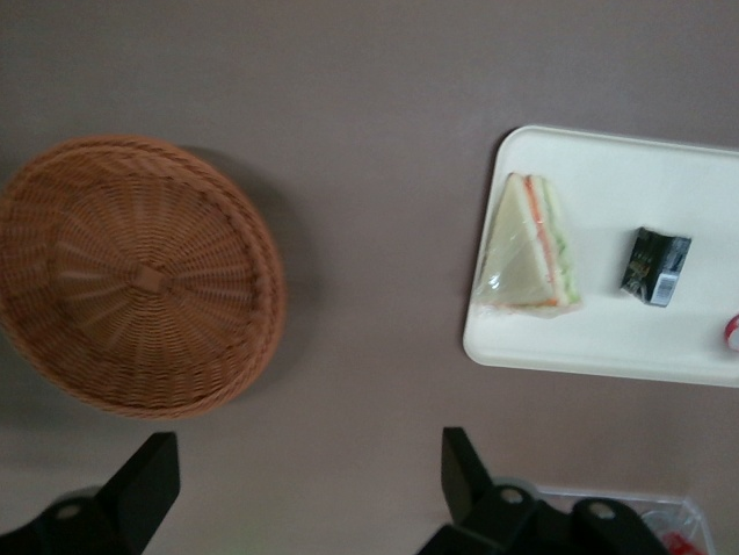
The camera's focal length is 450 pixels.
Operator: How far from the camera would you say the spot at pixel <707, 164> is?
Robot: 472 millimeters
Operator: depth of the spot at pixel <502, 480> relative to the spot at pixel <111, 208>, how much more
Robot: 122 millimeters
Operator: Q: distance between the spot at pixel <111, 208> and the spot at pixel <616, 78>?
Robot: 527 millimeters
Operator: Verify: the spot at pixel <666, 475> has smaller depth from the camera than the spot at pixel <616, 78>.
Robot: No
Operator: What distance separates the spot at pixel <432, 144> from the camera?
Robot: 464 millimeters
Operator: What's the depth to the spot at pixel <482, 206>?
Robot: 483 millimeters
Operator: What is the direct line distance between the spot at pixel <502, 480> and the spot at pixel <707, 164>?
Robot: 440 millimeters
